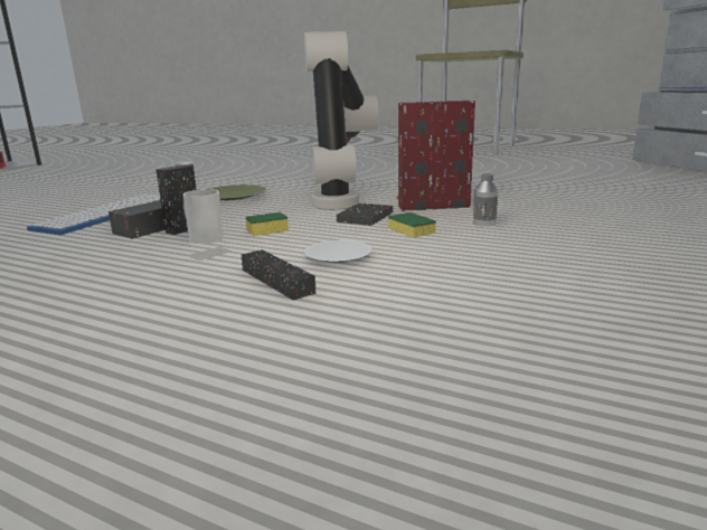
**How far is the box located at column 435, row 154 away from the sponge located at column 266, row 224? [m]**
0.51 meters

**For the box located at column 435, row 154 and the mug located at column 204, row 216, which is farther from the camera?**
the box

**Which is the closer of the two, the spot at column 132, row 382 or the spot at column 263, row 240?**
the spot at column 132, row 382

